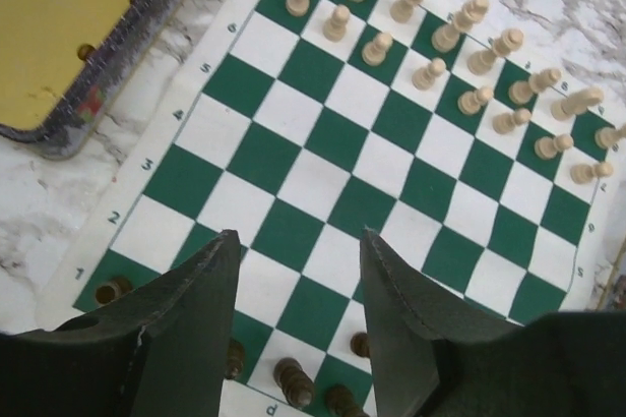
Operator: Please estimate how far the board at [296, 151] lies ahead of the gripper tips along its pointing axis.
Robot: About 12.5 centimeters, forward only.
